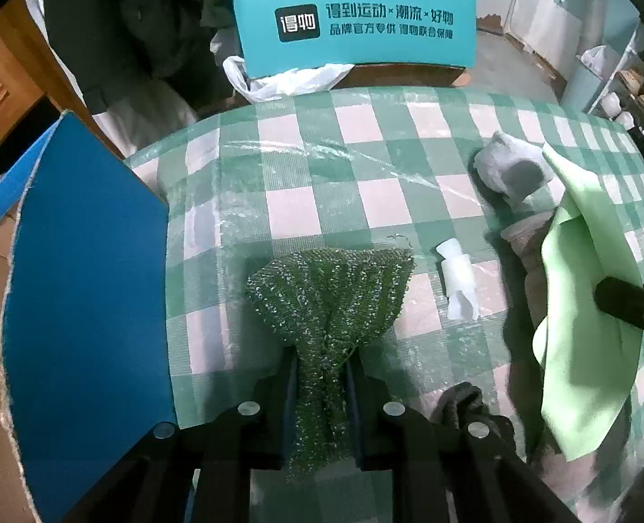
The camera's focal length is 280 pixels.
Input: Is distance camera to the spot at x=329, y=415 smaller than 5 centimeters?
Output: no
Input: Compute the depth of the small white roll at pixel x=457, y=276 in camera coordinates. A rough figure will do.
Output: Roughly 15 centimeters from the viewpoint.
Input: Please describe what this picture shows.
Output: The picture shows a black two-fingered gripper at a glittery dark green cloth on a green and white checked table covering, with other cloths, a small white item and boxes around it.
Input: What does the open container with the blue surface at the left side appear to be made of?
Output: It appears to be made of cardboard.
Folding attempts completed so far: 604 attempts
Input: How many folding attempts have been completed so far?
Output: 604 attempts
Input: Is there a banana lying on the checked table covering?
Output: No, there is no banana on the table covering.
